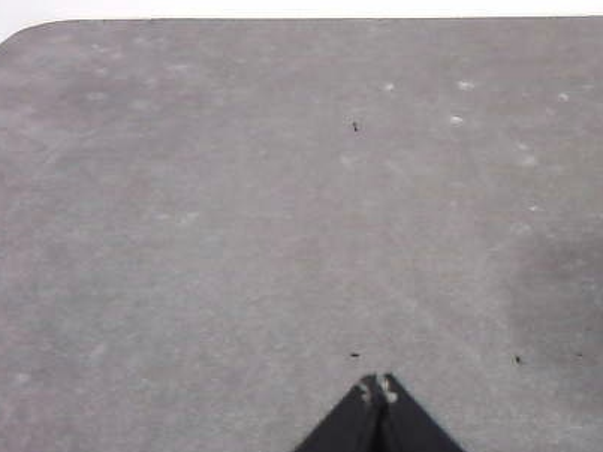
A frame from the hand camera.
### How far apart are the surface at (334, 389) and the surface at (175, 445) in real space, point to point? (Unit: centimeters) Format: JSON
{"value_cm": 6.7}

### What's the as-the-crow-flies distance from the surface at (6, 409) to the surface at (560, 244)? (Unit: centimeters) Format: JSON
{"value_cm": 28.2}

### What's the camera depth reading for the surface at (6, 409)? (Unit: centimeters) Format: JSON
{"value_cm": 29.1}

### Tell me the distance from the viewpoint to the surface at (175, 445). (Unit: centimeters) Format: JSON
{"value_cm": 26.8}

